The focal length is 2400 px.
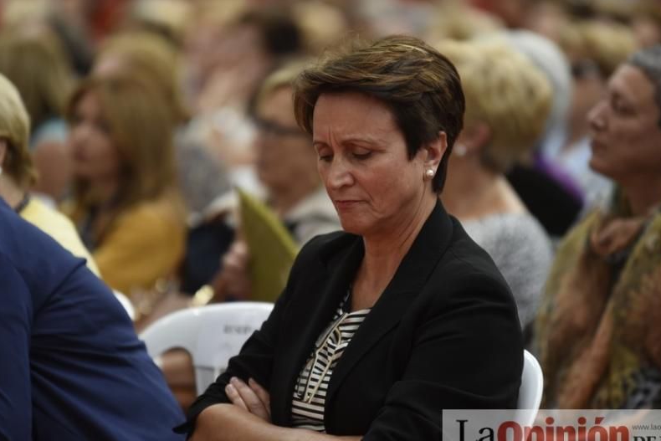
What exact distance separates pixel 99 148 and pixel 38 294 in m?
3.99

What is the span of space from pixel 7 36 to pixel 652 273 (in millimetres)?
5376

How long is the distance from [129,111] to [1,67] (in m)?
1.54

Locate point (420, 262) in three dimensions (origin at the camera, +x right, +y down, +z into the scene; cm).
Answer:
(16, 7, 420)

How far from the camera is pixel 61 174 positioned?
9767 mm

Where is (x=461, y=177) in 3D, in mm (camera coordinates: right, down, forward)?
(376, -123, 6893)

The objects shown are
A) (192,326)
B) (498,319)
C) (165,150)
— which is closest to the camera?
(498,319)

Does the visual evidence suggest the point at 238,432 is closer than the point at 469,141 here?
Yes

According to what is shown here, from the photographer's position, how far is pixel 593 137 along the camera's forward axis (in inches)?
251

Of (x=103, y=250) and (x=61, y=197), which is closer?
(x=103, y=250)

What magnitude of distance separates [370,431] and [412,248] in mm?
493

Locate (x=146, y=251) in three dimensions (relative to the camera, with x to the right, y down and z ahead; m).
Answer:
(-0.64, 0.11, 8.32)

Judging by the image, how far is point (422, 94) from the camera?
162 inches

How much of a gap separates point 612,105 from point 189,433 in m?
2.27

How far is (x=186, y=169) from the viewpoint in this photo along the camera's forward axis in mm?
10476

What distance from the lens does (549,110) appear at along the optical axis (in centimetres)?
741

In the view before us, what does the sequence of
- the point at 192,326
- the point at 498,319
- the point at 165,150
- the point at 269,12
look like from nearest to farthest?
the point at 498,319
the point at 192,326
the point at 165,150
the point at 269,12

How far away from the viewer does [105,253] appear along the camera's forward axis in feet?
26.9

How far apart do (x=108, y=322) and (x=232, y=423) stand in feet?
1.69

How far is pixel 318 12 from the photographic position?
17.4 meters

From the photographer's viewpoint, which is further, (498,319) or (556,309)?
(556,309)

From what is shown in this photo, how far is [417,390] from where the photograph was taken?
3844mm

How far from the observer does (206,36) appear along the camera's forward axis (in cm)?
1663
